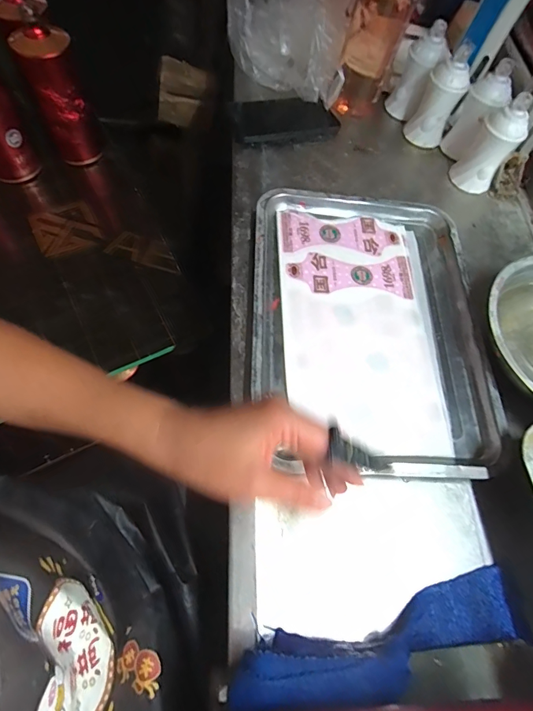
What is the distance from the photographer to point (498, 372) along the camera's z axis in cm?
41.4

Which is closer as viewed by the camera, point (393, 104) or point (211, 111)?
point (393, 104)

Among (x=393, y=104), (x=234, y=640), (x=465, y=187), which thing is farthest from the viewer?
(x=393, y=104)

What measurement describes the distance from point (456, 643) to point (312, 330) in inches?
11.96

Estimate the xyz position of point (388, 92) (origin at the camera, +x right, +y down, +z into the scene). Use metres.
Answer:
(0.200, -0.433, 0.638)

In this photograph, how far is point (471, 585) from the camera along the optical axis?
340mm

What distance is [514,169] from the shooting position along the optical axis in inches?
22.18

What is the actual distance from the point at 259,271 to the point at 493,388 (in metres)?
0.279

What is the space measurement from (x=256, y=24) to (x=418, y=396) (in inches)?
23.43

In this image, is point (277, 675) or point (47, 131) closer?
point (277, 675)

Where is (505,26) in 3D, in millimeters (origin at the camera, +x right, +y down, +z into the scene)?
(382, -525, 620)

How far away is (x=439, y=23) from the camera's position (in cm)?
53.0

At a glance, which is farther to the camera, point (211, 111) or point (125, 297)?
point (211, 111)

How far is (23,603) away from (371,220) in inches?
19.80

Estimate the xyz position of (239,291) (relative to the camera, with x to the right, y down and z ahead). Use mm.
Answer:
(-30, -71, 430)

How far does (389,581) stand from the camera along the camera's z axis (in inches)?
13.60

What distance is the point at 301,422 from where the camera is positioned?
0.252m

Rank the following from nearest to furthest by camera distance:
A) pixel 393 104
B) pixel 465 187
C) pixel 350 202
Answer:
pixel 350 202 < pixel 465 187 < pixel 393 104

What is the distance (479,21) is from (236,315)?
0.650 metres

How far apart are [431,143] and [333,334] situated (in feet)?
1.265

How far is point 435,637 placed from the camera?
1.044 feet

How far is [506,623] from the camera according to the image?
0.330 m

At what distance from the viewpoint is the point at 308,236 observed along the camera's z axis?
47.9 centimetres
